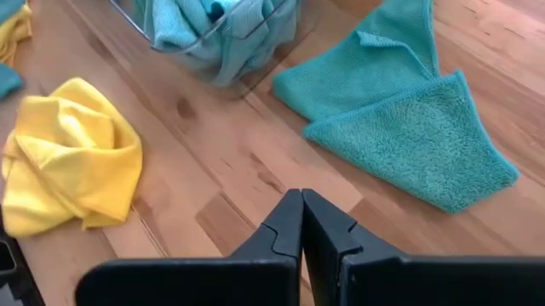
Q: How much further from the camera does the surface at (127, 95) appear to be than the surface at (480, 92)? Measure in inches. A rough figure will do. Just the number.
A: 4
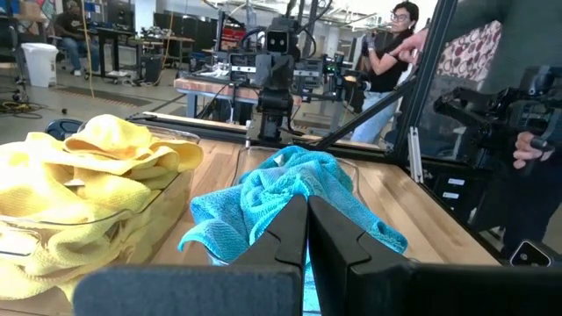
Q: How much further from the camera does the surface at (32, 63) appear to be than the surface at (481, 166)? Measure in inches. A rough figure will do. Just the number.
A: 96
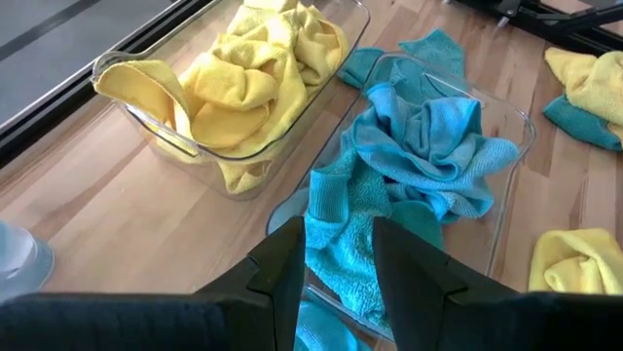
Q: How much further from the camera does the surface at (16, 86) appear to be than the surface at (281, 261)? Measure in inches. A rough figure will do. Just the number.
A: 52
